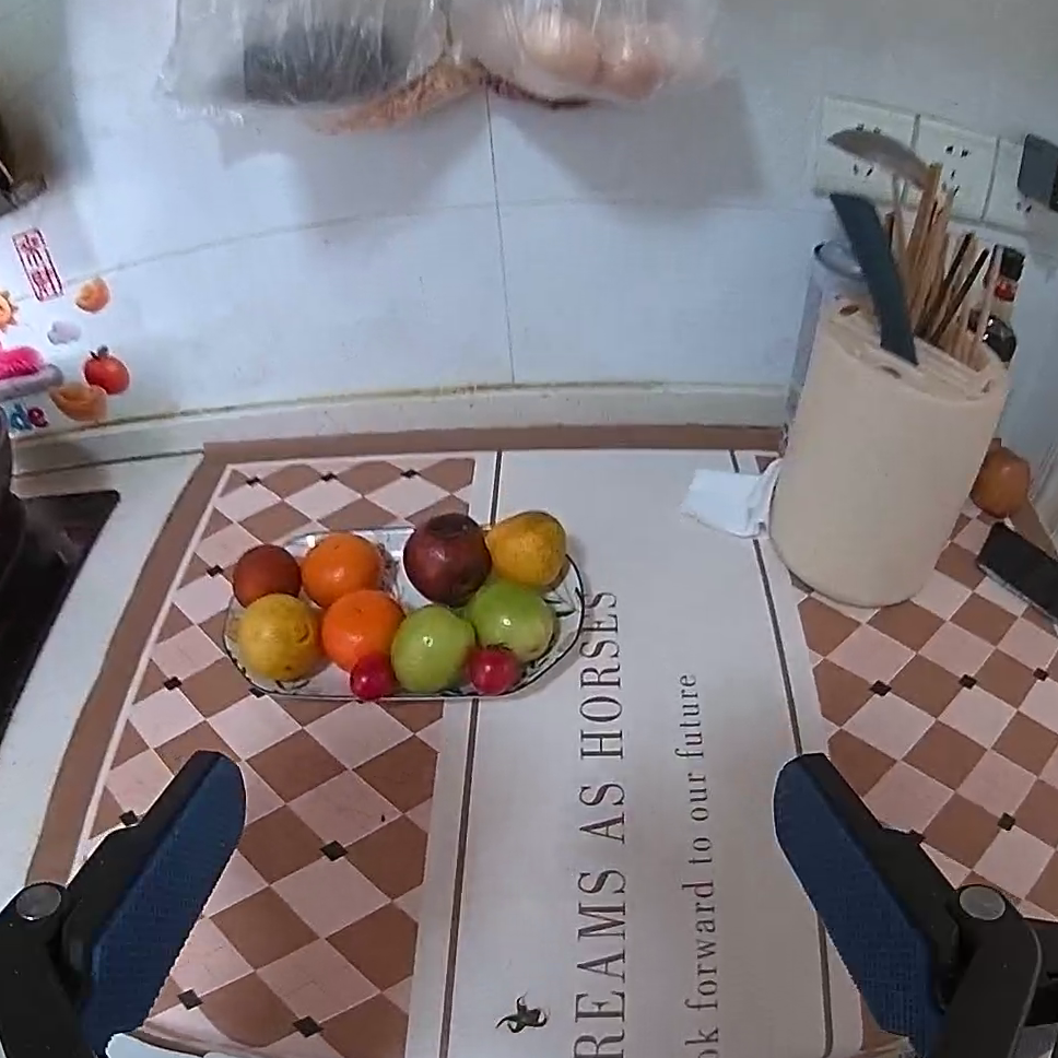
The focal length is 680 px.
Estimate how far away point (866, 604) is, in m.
0.485
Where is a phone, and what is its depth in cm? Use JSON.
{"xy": [1045, 584], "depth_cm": 47.3}
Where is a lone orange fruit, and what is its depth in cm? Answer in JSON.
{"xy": [999, 483], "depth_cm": 51.9}
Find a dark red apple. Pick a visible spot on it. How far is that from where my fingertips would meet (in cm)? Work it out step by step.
Where the fingertips would meet: at (512, 753), depth ≈ 12.9 cm
Dark red apple: at (447, 556), depth ≈ 47.8 cm
Ahead = object depth − fingertip depth = 47.8 − 12.9 = 34.9 cm
Right of the fingertips ≈ -4.3 cm
Down from the fingertips ≈ -4.4 cm
Distance = √(ahead² + right² + down²) = √(34.9² + (-4.3)² + (-4.4)²) = 35.4 cm
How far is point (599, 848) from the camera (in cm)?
39.2
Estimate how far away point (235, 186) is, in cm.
48.0
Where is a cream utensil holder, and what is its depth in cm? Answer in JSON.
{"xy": [884, 472], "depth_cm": 40.0}
